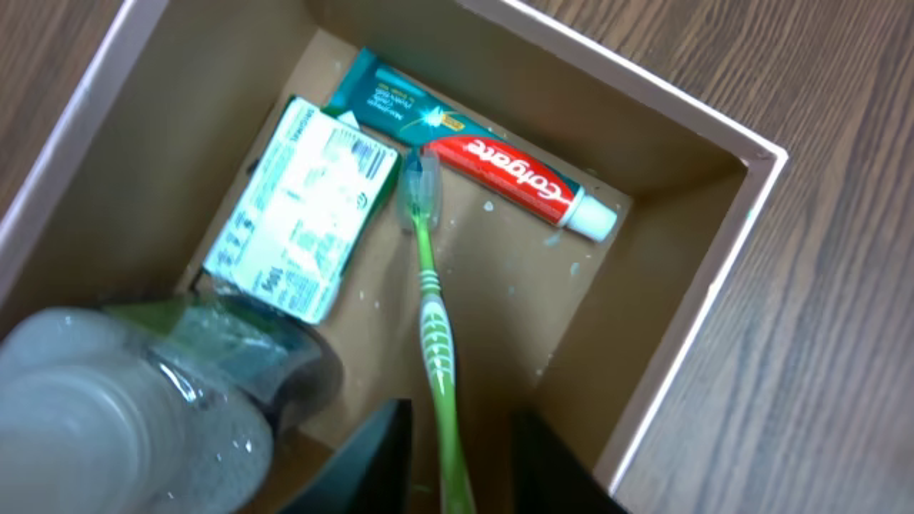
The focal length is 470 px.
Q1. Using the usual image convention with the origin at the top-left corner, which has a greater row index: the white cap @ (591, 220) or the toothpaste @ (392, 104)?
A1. the white cap

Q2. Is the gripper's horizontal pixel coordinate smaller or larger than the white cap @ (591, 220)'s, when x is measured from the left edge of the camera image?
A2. smaller

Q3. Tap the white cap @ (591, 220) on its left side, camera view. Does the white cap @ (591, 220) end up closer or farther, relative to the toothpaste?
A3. farther

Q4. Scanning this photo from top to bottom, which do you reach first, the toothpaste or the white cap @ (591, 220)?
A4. the toothpaste

